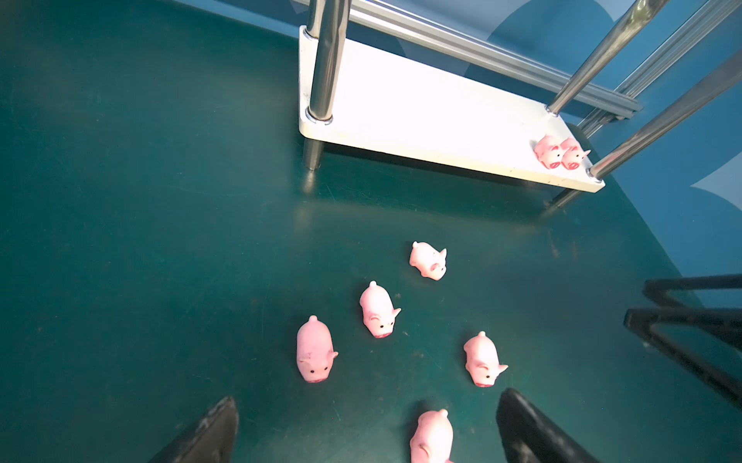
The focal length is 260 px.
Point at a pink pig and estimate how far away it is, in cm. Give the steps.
Location: (315, 355)
Edges: (297, 356), (331, 342)
Apparent size = sqrt((331 - 297)**2 + (356 - 342)**2) = 37 px
Real size ~ 2.9 cm
Distance = focal length * real size / apparent size = 260 * 2.9 / 37 = 20.4 cm
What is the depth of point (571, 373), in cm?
31.7
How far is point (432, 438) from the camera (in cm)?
21.3
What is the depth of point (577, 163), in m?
0.396
